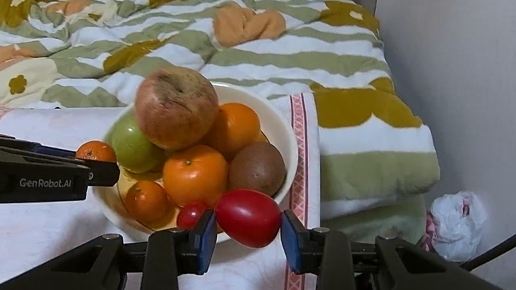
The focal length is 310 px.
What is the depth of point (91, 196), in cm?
28.6
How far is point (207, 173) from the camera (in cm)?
24.6
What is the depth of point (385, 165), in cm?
43.9
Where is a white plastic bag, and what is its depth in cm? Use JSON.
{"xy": [460, 214], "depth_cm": 52.6}
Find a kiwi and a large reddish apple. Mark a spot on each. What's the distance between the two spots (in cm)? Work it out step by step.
Kiwi: pixel (257, 168), depth ≈ 24.4 cm
Large reddish apple: pixel (175, 103), depth ≈ 22.6 cm
Offset in the image plane ≈ 8.0 cm
Depth offset = 24.4 - 22.6 = 1.8 cm
Total distance = √(offset in the image plane² + depth offset²) = √(8.0² + 1.8²) = 8.2 cm
